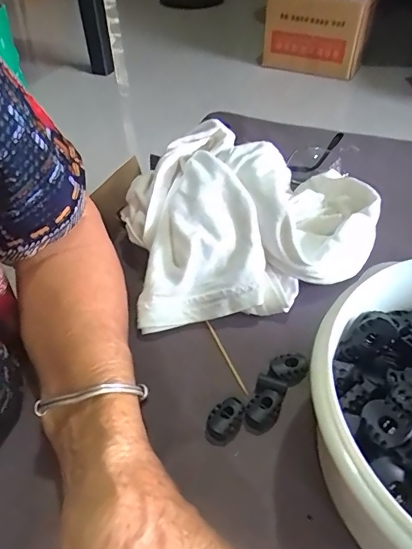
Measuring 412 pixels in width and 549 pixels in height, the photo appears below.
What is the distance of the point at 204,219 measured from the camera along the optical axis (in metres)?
0.300

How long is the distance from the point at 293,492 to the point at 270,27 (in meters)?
2.238

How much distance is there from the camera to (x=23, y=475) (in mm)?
230

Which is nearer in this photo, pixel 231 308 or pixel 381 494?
pixel 381 494

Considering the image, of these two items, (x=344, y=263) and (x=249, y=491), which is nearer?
(x=249, y=491)

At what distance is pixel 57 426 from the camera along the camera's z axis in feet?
0.697

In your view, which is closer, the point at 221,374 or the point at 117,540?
the point at 117,540

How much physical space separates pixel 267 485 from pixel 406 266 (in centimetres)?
13.4

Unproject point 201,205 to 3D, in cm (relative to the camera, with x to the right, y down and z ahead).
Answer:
(-0.3, -4.9, 30.2)

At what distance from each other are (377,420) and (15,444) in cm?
19.3

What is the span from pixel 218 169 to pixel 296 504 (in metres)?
0.218

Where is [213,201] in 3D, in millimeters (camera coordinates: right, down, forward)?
(5, -52, 304)

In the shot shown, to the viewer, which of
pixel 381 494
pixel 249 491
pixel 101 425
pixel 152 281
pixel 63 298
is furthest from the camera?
pixel 152 281

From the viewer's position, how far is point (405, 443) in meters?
0.164

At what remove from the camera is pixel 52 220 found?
26.2 cm

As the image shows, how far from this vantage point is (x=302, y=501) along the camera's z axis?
8.44 inches

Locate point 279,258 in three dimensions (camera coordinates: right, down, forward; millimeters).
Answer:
(51, -11, 299)

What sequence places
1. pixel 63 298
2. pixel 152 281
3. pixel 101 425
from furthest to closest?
pixel 152 281 → pixel 63 298 → pixel 101 425

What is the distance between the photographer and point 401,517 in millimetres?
141

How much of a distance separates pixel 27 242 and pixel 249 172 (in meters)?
0.156

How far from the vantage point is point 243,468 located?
0.228m

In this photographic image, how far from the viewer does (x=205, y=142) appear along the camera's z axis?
13.61 inches
